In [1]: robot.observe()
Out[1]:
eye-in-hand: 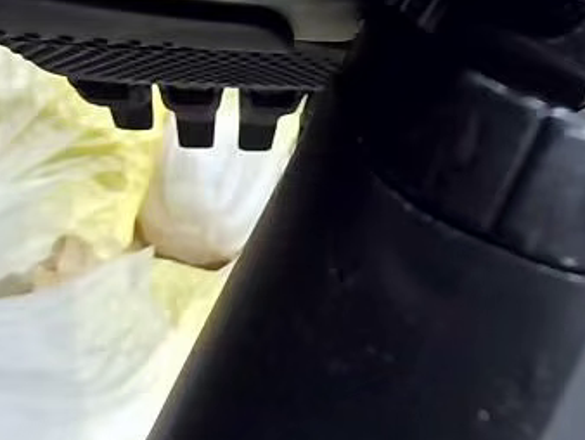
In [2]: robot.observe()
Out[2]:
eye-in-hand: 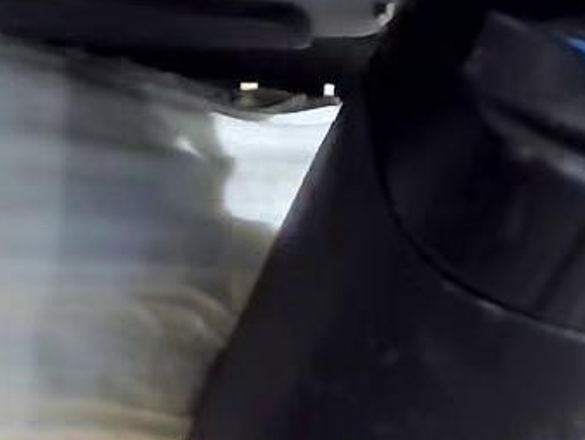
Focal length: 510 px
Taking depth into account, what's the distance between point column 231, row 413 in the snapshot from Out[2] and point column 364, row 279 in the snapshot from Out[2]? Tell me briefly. Approximately 2.8 cm.
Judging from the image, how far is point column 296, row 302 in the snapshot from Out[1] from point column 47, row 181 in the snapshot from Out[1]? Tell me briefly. Approximately 18.1 cm.
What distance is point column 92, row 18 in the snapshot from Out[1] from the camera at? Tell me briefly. Its depth is about 5.8 cm.
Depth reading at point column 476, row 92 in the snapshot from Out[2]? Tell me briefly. Somewhere near 4.3 cm.
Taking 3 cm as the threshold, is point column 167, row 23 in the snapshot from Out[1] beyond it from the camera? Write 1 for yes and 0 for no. 1
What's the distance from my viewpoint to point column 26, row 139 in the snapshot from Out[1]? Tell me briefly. 19.3 cm.
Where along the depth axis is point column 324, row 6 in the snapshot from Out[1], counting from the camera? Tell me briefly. Looks like 5.4 cm.
